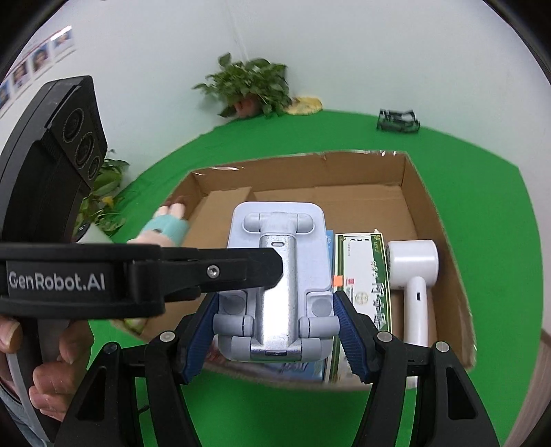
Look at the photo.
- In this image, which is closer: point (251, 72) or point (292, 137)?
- point (292, 137)
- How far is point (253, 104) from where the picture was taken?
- 959mm
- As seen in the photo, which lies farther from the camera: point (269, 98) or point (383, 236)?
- point (269, 98)
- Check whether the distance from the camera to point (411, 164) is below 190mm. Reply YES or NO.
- NO
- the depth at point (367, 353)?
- 64mm
